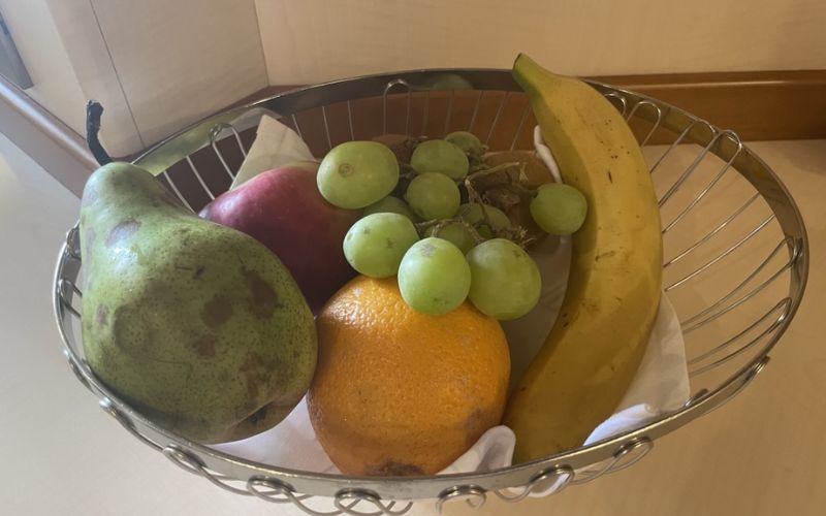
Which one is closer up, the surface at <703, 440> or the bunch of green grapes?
The bunch of green grapes.
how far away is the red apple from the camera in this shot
15.6 in.
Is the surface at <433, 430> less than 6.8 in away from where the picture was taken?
No.
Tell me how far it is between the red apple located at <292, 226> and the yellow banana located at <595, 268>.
5.2 in.
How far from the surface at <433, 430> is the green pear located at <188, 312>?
3.9 in.
